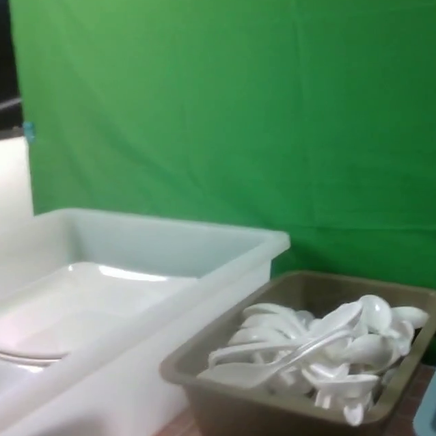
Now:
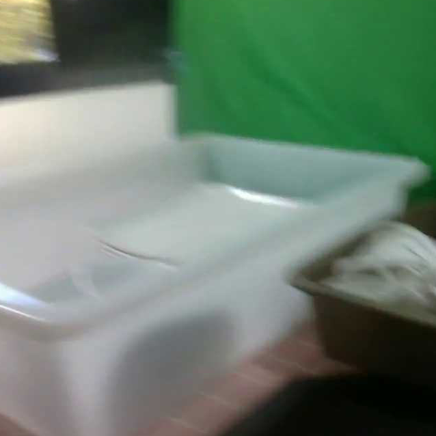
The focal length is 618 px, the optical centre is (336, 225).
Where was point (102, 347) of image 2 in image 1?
out of view
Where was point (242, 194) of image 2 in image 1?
[112, 273]
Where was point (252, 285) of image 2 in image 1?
[124, 382]
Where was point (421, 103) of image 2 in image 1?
[285, 181]
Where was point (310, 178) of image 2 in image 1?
[182, 255]
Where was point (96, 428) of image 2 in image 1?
out of view
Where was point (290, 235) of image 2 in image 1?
[161, 327]
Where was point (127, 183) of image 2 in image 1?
out of view
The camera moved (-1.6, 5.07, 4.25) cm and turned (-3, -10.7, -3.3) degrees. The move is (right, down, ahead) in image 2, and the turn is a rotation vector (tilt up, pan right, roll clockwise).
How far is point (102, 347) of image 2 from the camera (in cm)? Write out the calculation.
Same point in image 1: out of view, so can't triangulate
Estimated depth ≈ 42.8 cm
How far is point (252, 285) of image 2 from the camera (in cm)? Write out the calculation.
Same point in image 1: (124, 382)
Lens distortion: small
With the camera's turn undone = (124, 382) rotated by (3, 10.7, 3.3) degrees = (241, 333)
Disparity in y = 333 - 285 = 48 px
Pixels from centre = 333 - 225 = 108 px
Depth = (focal length · move down - pixels from centre · move ahead) / disparity = (618 · 5.07 - 108 · 4.25) / 48 = (3133.26 - 459) / 48 = 2674.26 / 48 = 55.7 cm
